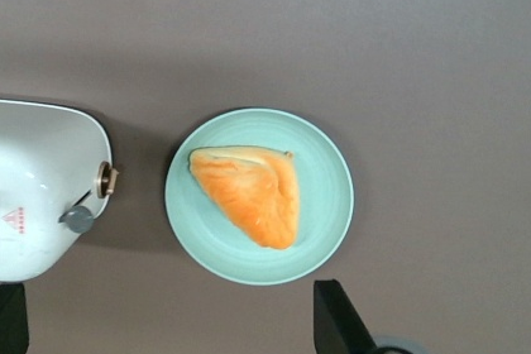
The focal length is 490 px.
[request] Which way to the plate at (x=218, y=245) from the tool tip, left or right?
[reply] Right
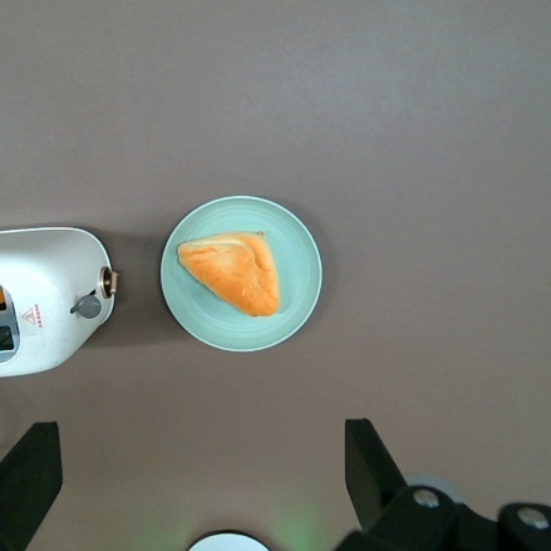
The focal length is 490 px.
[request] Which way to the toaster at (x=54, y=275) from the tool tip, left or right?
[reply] Left
